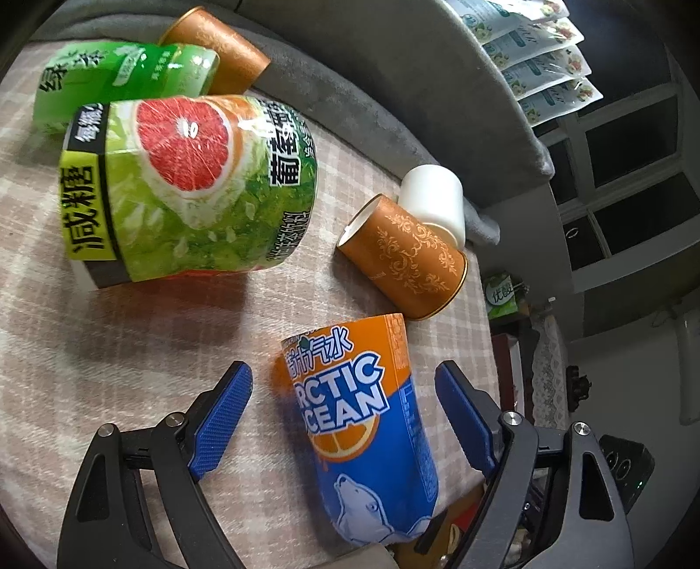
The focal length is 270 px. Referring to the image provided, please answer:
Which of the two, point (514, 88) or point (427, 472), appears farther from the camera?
point (514, 88)

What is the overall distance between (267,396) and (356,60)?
0.315 meters

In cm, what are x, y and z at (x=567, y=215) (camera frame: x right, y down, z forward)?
(155.3, -52.7, 134.6)

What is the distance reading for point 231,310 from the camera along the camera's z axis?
0.450 ft

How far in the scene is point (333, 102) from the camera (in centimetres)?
22.2

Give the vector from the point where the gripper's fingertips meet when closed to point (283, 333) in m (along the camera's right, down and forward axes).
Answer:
(-0.036, -0.010, 0.024)

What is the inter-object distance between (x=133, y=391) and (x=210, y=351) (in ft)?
0.152

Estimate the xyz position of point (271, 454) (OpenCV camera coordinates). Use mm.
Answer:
(-40, 89, 123)

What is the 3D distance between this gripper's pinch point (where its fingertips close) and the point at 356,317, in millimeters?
70

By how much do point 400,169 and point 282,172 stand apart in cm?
25.1

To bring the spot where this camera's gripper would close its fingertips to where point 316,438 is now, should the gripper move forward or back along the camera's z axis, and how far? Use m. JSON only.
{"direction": "back", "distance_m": 0.019}

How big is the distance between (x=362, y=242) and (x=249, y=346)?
9.8 cm

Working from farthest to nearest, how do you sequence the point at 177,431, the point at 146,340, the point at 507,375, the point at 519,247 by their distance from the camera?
the point at 507,375, the point at 519,247, the point at 146,340, the point at 177,431

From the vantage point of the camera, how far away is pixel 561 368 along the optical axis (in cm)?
76.8

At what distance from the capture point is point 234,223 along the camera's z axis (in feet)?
0.271

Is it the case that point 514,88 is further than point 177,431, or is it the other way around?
point 514,88

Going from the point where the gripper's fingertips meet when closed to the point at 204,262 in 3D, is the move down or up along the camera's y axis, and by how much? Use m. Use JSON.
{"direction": "up", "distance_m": 0.045}

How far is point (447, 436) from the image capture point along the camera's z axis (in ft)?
0.758

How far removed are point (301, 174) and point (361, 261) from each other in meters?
0.103

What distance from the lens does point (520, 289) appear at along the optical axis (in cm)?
69.9

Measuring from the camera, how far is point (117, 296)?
95 millimetres

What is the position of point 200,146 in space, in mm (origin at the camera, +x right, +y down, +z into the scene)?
(-44, -44, 66)

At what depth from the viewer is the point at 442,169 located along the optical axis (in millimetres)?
254

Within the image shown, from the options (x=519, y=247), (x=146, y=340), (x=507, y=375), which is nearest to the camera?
(x=146, y=340)

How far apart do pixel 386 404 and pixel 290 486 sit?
0.265 feet

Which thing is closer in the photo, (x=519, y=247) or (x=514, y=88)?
(x=514, y=88)

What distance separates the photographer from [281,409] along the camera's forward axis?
13.6cm
